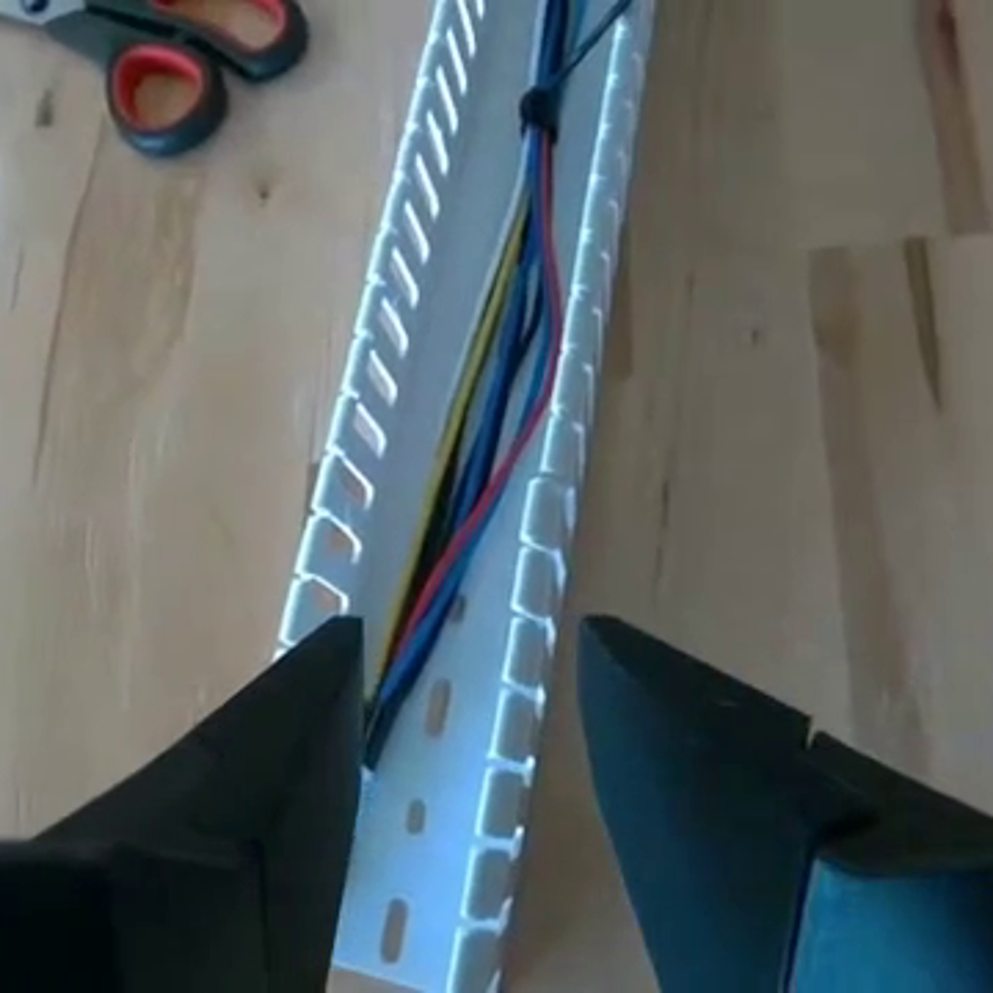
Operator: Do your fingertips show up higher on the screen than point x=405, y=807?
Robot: Yes.
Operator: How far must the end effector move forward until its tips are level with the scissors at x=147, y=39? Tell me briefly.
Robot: Estimated 25 cm.
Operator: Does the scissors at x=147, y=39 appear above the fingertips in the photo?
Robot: Yes.
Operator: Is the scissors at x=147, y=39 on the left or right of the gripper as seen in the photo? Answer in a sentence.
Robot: The answer is left.
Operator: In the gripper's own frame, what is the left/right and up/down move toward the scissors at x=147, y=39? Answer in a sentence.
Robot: Go 9 cm to the left and 10 cm up.
